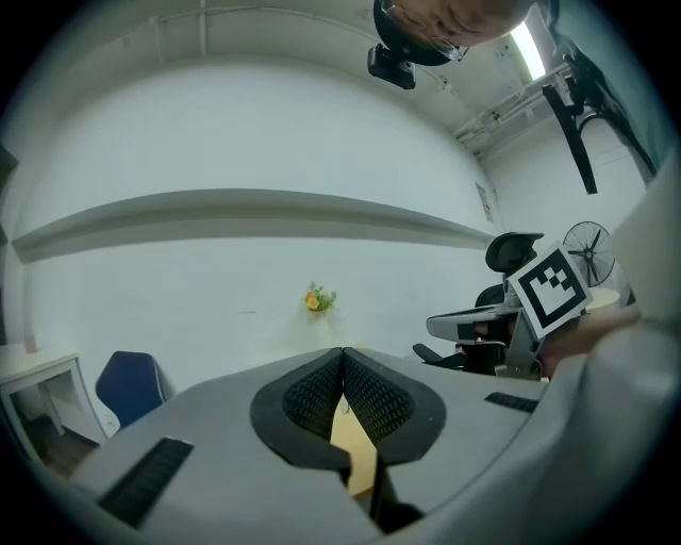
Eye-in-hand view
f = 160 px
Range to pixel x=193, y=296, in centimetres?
59.2 cm
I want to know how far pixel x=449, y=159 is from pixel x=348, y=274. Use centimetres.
194.5 cm
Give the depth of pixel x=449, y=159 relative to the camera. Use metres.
1.484 m
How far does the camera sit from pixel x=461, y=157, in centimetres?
173.1 cm
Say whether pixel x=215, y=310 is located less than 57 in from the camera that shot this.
Yes
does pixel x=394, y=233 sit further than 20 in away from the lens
Yes
